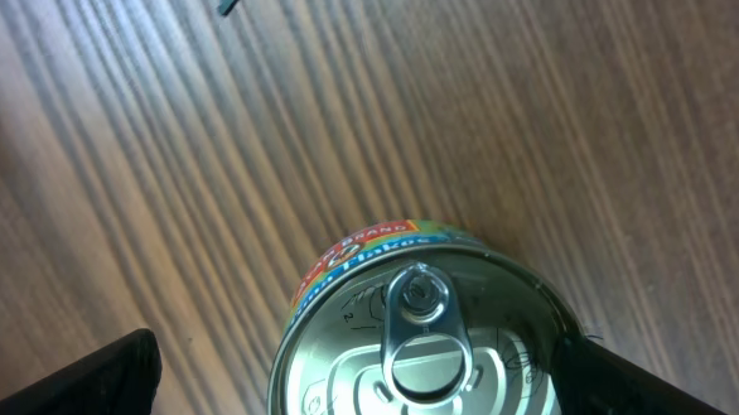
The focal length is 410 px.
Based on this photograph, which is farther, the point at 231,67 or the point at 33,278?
the point at 33,278

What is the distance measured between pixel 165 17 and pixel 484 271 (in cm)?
12.0

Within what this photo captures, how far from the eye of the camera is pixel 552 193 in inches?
4.68

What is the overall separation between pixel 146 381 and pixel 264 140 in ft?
0.240

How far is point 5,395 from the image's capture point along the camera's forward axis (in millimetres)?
170

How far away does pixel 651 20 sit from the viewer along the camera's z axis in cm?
10.6

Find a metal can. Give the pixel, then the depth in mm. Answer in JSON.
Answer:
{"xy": [418, 342], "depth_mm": 90}

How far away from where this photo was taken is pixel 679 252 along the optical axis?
11.8 cm

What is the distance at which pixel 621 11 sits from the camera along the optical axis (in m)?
0.106

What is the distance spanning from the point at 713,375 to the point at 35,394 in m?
0.167

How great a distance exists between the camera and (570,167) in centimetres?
11.7

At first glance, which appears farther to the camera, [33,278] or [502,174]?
[33,278]

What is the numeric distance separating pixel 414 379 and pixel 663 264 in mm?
82

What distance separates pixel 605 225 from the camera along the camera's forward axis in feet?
0.389

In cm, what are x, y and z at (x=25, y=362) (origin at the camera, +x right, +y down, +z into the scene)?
(-14.3, 6.4, 16.5)

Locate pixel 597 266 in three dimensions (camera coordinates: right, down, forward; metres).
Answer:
(0.067, 0.017, 0.122)

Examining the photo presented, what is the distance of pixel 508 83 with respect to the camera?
0.374ft

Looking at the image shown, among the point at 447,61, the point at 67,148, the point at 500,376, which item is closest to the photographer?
the point at 500,376
